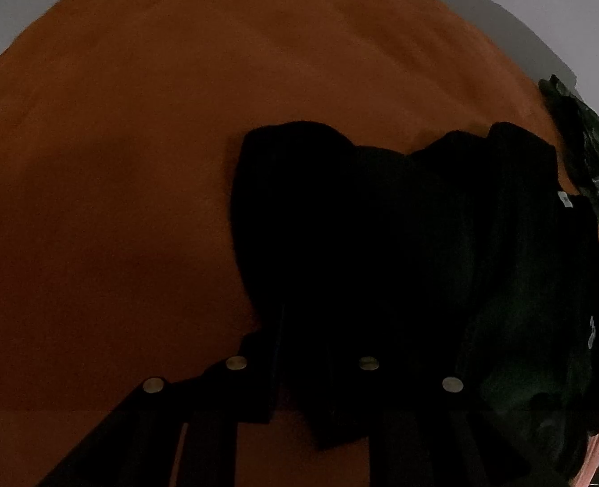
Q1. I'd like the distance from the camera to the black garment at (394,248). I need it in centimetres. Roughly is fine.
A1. Close to 12 centimetres.

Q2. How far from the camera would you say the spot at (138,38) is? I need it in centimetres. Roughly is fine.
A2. Close to 14 centimetres.

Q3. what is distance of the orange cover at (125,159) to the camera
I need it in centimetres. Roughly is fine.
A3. Estimated at 12 centimetres.

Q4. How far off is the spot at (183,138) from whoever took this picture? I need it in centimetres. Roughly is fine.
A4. The depth is 13 centimetres.

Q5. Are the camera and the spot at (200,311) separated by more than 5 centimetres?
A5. Yes

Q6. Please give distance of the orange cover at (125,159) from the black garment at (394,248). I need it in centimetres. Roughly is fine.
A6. They're about 14 centimetres apart.

